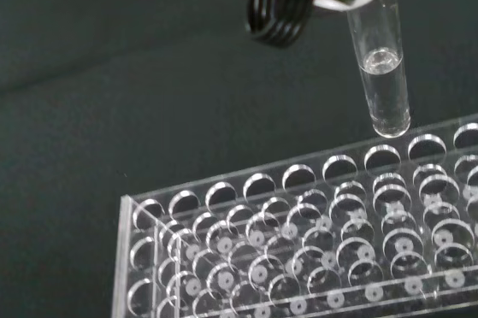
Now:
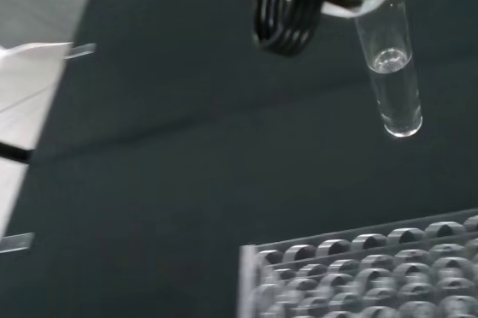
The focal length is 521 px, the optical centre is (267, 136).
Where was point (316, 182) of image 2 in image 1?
[226, 125]
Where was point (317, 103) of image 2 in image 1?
[231, 39]
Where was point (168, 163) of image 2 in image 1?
[67, 112]
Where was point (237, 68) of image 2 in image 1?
[145, 4]
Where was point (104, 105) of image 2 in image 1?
[0, 51]
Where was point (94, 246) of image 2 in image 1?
out of view
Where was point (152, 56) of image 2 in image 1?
out of view
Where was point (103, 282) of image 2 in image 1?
out of view
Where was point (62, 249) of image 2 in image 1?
out of view
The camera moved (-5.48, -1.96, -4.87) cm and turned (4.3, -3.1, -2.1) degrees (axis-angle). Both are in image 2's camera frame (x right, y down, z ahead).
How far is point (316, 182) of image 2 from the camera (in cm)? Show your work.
Match in image 1: (226, 125)
Lens distortion: small
Corrected for the turn = (226, 125) rotated by (-4.3, 3.1, 2.1) degrees = (254, 163)
Disparity in x = 254 - 316 = -62 px
Pixels from centre = 254 - 267 = -13 px
Depth = (focal length * move right - pixels from centre * move ahead) / disparity = (521 * (-5.48) - (-13) * (-4.87)) / (-62) = (-2855.08 - 63.31) / (-62) = -2918.39 / (-62) = 47.1 cm
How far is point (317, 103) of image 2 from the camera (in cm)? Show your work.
Match in image 1: (231, 39)
Lens distortion: small
Corrected for the turn = (231, 39) rotated by (-4.3, 3.1, 2.1) degrees = (262, 78)
Disparity in x = 262 - 317 = -55 px
Pixels from centre = 262 - 267 = -5 px
Depth = (focal length * move right - pixels from centre * move ahead) / disparity = (521 * (-5.48) - (-5) * (-4.87)) / (-55) = (-2855.08 - 24.35) / (-55) = -2879.43 / (-55) = 52.4 cm
